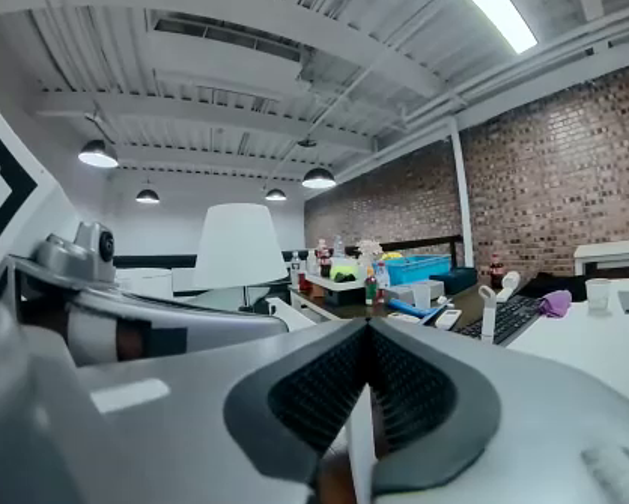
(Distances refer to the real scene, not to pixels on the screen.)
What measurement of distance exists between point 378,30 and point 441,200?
222.4 centimetres

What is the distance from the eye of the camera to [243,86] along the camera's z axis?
2006 millimetres

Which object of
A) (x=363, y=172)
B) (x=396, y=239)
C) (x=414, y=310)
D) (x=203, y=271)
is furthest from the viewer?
(x=363, y=172)

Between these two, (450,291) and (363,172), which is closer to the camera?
(450,291)

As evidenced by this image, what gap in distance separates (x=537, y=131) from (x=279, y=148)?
4.324 m

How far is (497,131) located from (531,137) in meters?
0.436

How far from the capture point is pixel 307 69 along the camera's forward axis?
2093 mm

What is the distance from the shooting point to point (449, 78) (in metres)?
1.958

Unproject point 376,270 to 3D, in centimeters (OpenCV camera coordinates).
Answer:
(27.1, 8.5, 98.6)

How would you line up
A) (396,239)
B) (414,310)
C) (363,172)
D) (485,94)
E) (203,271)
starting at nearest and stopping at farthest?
(203,271), (414,310), (485,94), (396,239), (363,172)

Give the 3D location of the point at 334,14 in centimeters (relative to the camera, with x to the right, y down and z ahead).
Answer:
(4.0, -203.1, 133.3)

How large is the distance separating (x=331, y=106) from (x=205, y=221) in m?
2.405

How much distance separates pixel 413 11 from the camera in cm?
114.7

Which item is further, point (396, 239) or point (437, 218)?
point (396, 239)

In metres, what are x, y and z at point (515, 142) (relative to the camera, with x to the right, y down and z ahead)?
(2.168, -1.153, 1.654)

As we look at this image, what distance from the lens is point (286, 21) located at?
4.214 ft

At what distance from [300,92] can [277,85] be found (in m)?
0.256

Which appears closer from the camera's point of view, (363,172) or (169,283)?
(169,283)

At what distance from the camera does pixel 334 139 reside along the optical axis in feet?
11.346

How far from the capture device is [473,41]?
4.267 ft

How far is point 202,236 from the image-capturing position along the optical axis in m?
0.504

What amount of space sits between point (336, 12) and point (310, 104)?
152.8 centimetres

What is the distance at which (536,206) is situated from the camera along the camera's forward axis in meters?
1.591
